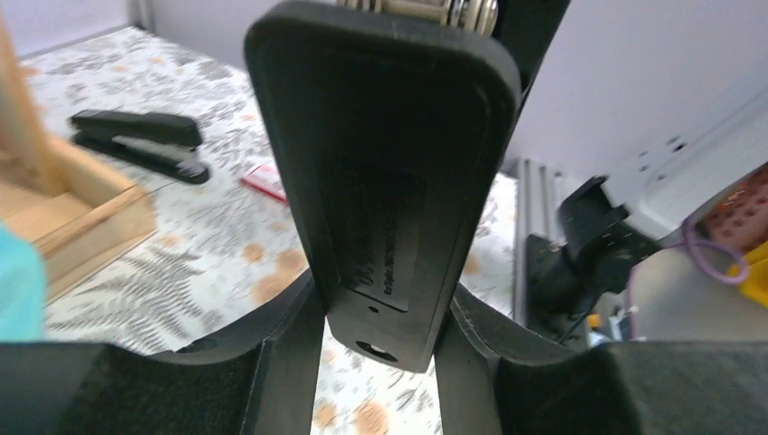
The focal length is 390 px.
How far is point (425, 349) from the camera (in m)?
0.126
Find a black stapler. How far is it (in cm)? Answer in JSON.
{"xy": [153, 140], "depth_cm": 41.8}
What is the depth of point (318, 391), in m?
0.317
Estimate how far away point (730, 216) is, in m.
0.643
